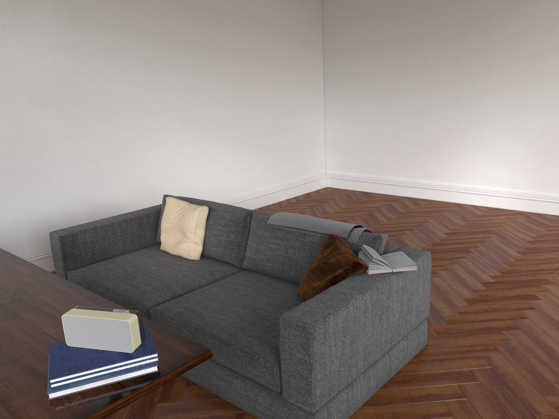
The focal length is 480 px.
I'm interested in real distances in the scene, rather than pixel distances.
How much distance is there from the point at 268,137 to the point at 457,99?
2.58 meters

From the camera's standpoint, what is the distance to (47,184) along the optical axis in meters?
4.67

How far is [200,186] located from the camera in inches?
240

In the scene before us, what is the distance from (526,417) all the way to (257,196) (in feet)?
16.0

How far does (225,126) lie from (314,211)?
5.36 ft

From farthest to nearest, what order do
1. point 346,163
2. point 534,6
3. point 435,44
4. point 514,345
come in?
point 346,163 → point 435,44 → point 534,6 → point 514,345

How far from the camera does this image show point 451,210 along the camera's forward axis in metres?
6.32

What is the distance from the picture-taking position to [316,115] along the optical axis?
25.1ft

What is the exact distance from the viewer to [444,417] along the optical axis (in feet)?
8.15

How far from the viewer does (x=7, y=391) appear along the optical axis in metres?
1.59

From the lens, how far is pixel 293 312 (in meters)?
2.27

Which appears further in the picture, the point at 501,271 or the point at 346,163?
the point at 346,163

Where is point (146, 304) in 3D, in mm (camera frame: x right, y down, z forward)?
(-858, 541, 3110)

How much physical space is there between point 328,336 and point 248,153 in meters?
4.68

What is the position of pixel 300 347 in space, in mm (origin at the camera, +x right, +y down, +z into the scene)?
(95, 580, 2196)

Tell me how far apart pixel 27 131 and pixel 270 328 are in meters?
3.22

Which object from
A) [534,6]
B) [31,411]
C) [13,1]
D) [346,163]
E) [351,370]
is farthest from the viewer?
[346,163]

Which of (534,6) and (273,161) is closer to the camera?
(534,6)

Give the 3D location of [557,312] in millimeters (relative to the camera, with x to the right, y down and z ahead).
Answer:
(2012, 672, 3501)

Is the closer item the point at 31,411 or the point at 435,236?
the point at 31,411

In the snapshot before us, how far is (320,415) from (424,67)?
18.0ft

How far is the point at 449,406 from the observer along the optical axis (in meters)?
2.56

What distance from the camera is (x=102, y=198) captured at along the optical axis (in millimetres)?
5116
